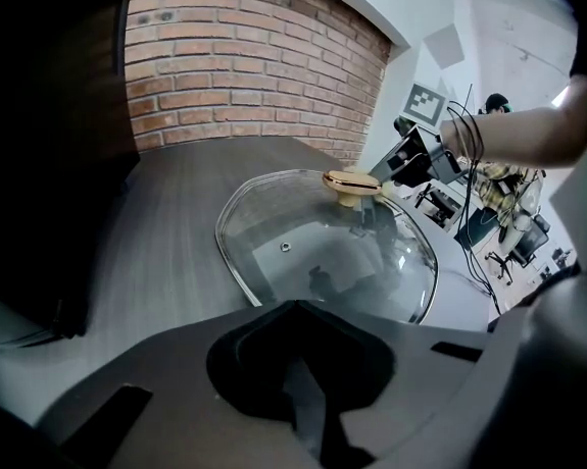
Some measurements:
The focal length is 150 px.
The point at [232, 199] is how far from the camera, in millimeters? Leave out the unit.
212
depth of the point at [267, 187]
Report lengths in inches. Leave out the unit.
10.3
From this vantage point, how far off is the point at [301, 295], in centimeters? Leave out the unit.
13.6
